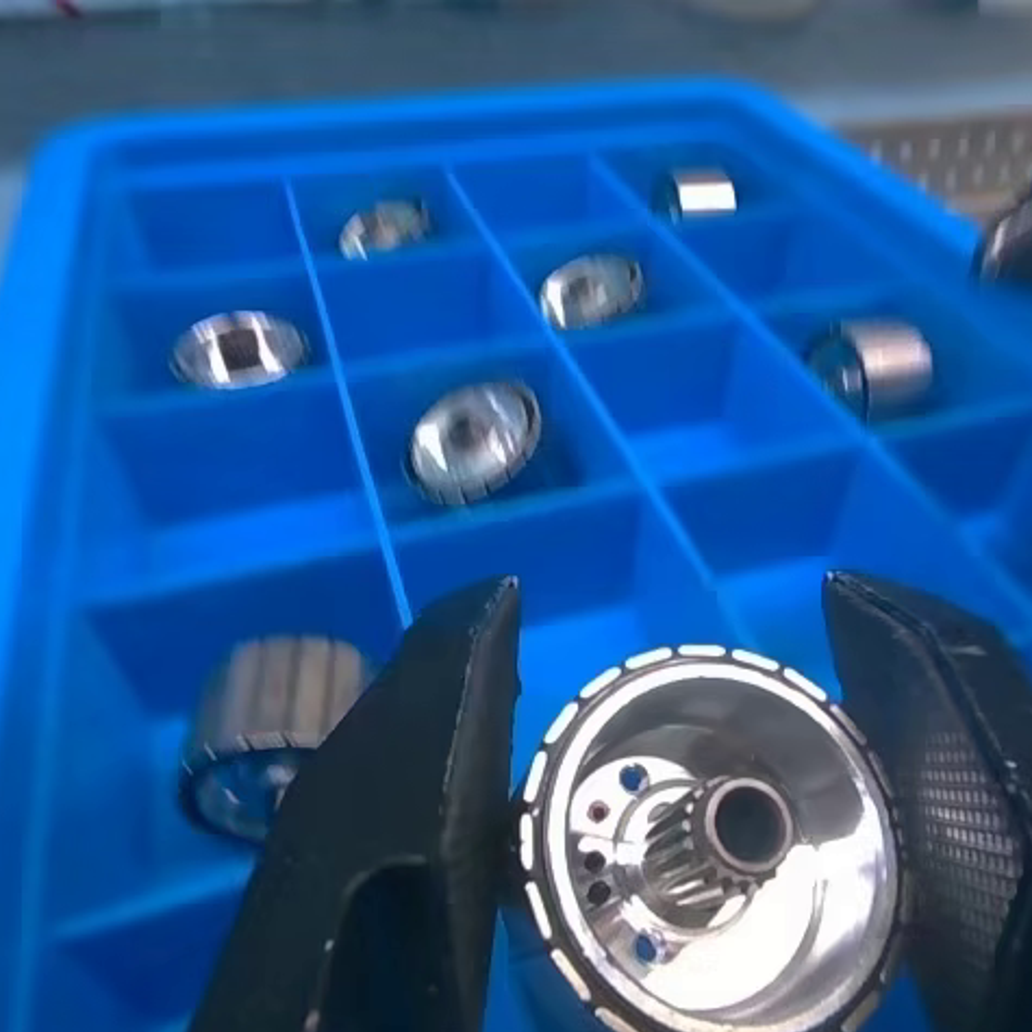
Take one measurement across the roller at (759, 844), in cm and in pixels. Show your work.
Physical size ≈ 3.8 cm
Edges: (518, 844), (896, 844)
Apparent size = 896 − 518 = 378 px
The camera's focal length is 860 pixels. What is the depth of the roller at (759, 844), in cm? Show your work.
Distance from the camera = focal length × physical size / apparent size = 860 × 3.8 / 378 = 8.6 cm
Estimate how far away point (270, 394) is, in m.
0.198
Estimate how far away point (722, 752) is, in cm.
9.1
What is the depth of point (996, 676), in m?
0.076
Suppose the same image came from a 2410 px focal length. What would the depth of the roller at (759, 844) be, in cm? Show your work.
Distance from the camera = focal length × physical size / apparent size = 2410 × 3.8 / 378 = 24.2 cm
